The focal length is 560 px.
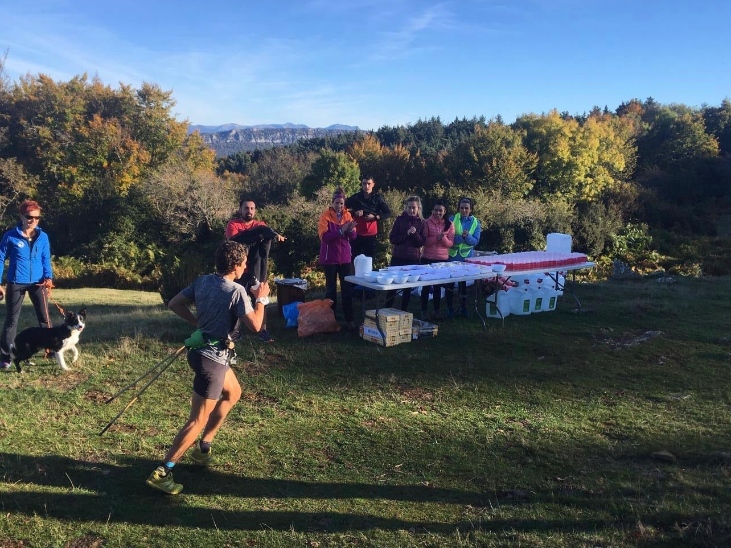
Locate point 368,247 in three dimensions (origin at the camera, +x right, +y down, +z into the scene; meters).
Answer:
(0.05, -0.40, 8.38)

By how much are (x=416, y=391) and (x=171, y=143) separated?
35.4m

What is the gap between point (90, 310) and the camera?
1208 cm

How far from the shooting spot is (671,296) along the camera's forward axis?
35.7 ft

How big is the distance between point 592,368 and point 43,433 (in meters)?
5.79

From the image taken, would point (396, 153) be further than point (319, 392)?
Yes

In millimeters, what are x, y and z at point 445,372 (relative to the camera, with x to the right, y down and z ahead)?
(929, 1147, 6453)

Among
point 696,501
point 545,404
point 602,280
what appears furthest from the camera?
point 602,280

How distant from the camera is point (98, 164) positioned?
33.0 m

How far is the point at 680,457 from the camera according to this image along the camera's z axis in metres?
4.44

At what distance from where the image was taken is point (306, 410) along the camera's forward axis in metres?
5.32

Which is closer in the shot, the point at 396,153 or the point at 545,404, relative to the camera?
the point at 545,404

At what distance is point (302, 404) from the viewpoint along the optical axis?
5446 millimetres

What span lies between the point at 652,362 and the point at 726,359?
3.20ft

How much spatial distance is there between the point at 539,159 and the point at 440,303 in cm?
3487

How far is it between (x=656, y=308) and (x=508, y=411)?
5.61 meters

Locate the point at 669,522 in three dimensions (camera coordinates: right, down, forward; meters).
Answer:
(1.93, 1.57, 3.52)

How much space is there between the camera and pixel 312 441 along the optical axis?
15.3ft

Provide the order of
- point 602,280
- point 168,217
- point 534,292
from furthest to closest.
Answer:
point 168,217 > point 602,280 > point 534,292

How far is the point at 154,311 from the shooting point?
10552 mm

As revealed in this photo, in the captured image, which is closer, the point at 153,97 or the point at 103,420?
the point at 103,420

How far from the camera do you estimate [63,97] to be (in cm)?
3583

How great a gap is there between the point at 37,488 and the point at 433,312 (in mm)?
6069
